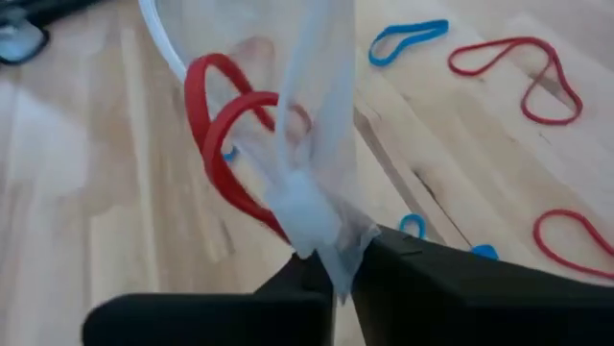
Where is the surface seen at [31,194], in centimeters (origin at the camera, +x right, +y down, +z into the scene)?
(-24.8, 1.7, 27.5)

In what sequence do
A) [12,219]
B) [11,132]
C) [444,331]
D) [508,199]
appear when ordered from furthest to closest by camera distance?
[11,132], [12,219], [508,199], [444,331]

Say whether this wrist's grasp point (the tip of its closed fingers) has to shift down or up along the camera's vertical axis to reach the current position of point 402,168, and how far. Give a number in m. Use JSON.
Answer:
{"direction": "up", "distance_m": 0.023}

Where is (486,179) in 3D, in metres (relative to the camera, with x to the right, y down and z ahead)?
(0.115, 0.002, 0.198)

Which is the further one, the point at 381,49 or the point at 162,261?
the point at 381,49

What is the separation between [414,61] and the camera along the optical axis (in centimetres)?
25.8

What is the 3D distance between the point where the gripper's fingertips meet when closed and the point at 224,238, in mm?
129

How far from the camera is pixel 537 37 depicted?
24.4 centimetres

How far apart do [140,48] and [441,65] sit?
1.053ft

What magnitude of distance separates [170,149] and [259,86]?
0.095 metres

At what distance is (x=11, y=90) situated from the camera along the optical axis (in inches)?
14.34

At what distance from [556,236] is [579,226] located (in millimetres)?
15

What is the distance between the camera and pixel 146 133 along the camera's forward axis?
28.2cm

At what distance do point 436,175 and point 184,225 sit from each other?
18.1 cm

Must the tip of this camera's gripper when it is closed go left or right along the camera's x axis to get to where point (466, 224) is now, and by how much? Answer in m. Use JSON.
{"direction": "right", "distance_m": 0.086}

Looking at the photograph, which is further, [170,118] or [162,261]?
[170,118]

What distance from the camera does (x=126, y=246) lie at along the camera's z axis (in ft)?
0.751

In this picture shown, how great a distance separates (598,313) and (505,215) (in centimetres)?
17.4

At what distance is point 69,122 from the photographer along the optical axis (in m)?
0.313

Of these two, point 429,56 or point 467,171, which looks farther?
point 429,56

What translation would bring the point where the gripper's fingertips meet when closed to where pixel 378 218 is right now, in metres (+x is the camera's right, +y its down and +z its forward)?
(0.035, 0.009, 0.091)

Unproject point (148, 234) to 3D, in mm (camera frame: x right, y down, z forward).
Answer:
(-119, 44, 230)

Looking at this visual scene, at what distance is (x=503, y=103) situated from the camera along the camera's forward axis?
0.729 feet

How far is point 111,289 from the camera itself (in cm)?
21.4

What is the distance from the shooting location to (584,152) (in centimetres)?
19.4

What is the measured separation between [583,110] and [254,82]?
251 millimetres

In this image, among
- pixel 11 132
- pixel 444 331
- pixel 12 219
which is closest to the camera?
pixel 444 331
